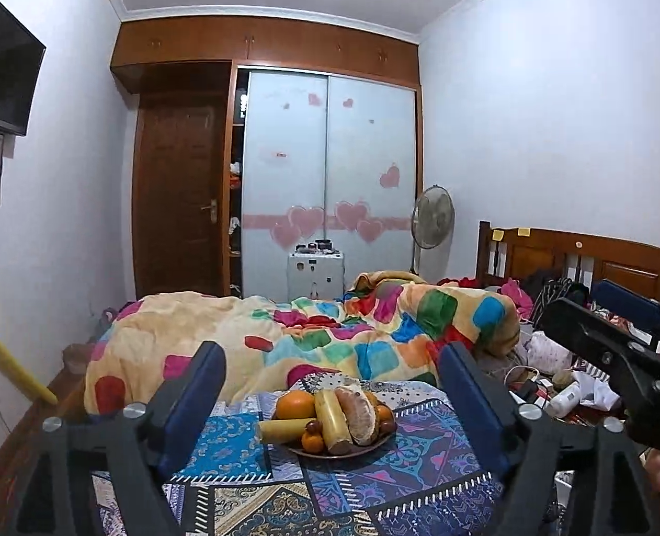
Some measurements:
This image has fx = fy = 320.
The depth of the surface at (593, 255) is 1.09 m.
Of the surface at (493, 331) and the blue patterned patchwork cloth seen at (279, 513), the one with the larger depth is the surface at (493, 331).
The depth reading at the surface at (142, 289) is 2.62 m.
